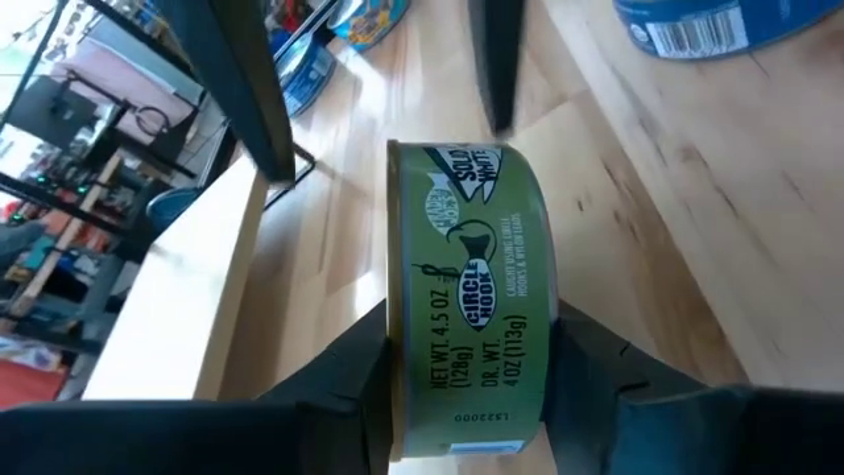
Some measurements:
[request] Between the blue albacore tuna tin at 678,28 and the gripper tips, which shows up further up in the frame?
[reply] the blue albacore tuna tin at 678,28
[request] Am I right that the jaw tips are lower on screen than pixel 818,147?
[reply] yes
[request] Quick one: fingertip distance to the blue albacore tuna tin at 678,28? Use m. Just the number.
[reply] 0.12
